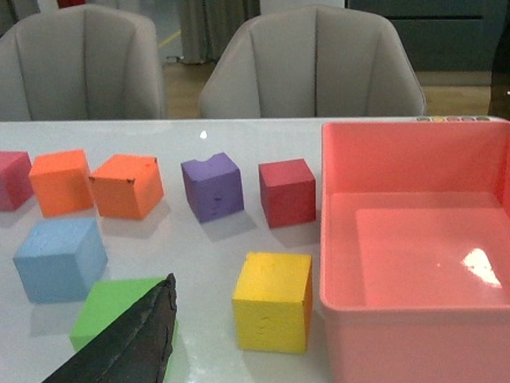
How far must the arm move sideways so the gripper is aligned with the blue block at pixel <61, 257>?
[1] left 24.6 cm
[2] right 24.6 cm
1

Moving forward 10 cm along where it's aimed, does the hand stay short of the blue block at pixel <61, 257>?
[1] Yes
[2] No
1

